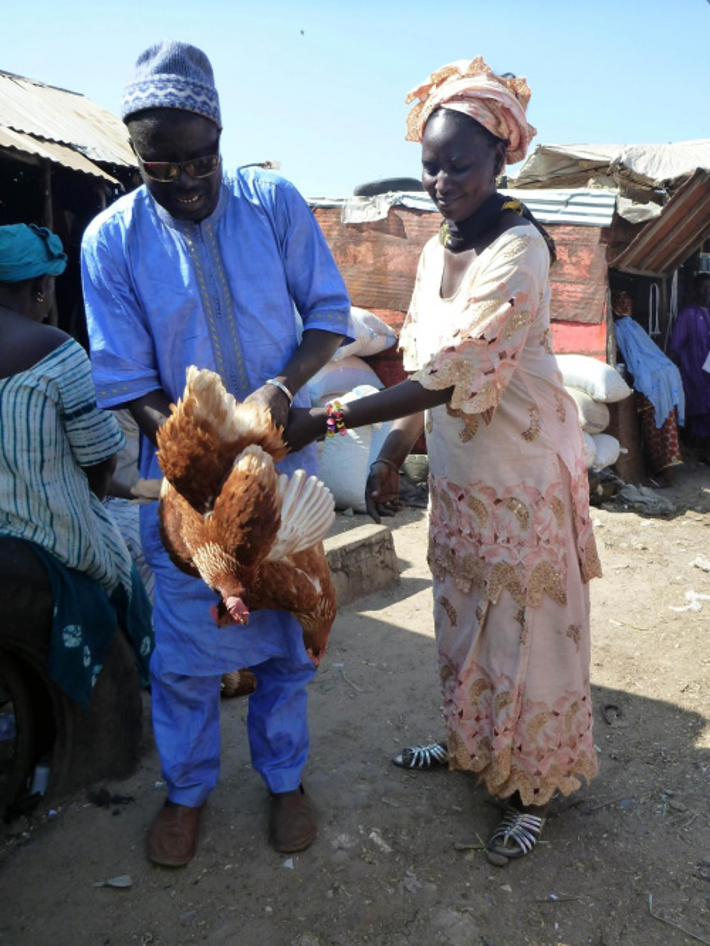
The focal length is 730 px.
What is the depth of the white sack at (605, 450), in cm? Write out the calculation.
Opposite edges: (600, 433), (600, 471)
Physical size ≈ 36.8 cm
Size in pixels = 471 − 433 = 38 px
Distance = focal length × physical size ÷ size in pixels = 730 × 36.8 ÷ 38 = 706.9 cm
